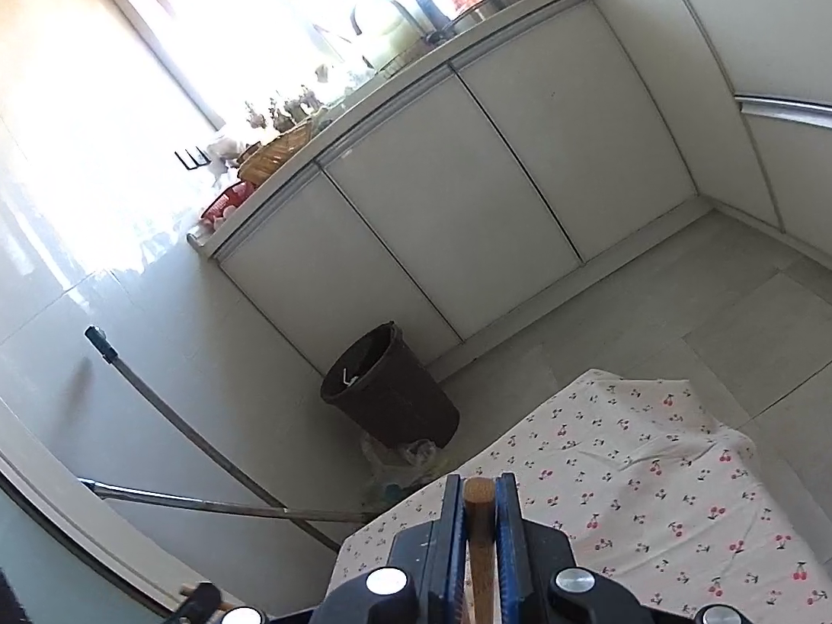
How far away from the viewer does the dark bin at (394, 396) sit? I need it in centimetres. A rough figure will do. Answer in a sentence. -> Looking through the camera, the dark bin at (394, 396) is about 108 centimetres away.
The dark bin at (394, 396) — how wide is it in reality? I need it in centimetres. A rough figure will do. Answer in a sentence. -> Width-wise, the dark bin at (394, 396) comes in at 21 centimetres.
